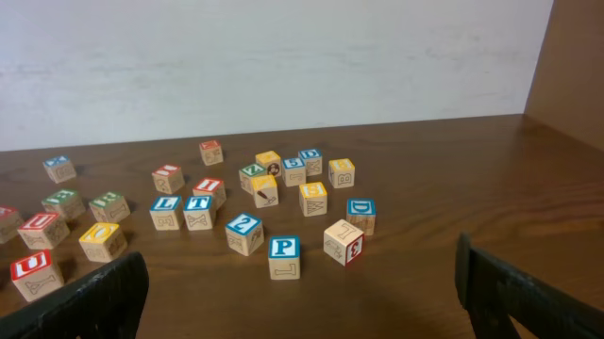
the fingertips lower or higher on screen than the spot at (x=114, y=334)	higher
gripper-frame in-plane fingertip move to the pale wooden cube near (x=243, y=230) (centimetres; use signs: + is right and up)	[-6.0, -12.3]
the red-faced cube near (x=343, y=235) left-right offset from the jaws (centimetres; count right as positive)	4.3
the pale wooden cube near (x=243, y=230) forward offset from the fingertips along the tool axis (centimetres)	19.5
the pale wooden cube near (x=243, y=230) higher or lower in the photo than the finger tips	higher
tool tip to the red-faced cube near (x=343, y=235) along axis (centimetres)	18.2
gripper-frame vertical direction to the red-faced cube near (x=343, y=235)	down
